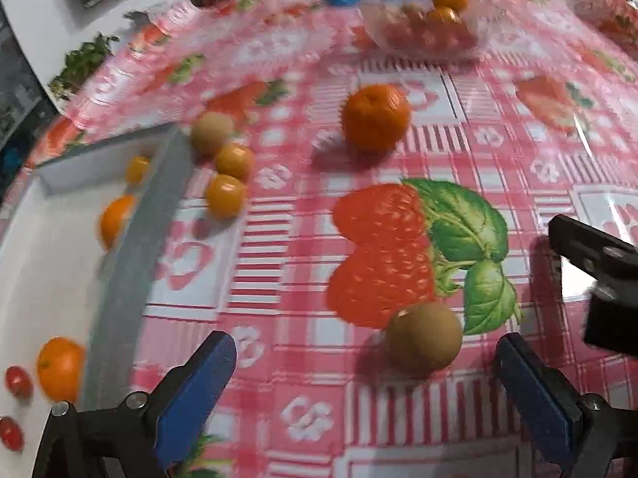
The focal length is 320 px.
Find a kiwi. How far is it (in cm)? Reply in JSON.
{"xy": [422, 335], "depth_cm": 10.2}
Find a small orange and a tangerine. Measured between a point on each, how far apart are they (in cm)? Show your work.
Small orange: at (377, 112), depth ≈ 15.5 cm
Tangerine: at (116, 213), depth ≈ 12.6 cm
Offset across the image ≈ 14.6 cm
Depth offset = 15.5 - 12.6 = 2.9 cm
Total distance = √(offset across the image² + depth offset²) = √(14.6² + 2.9²) = 14.9 cm
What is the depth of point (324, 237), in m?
0.149
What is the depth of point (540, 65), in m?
0.230
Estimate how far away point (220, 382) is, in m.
0.095
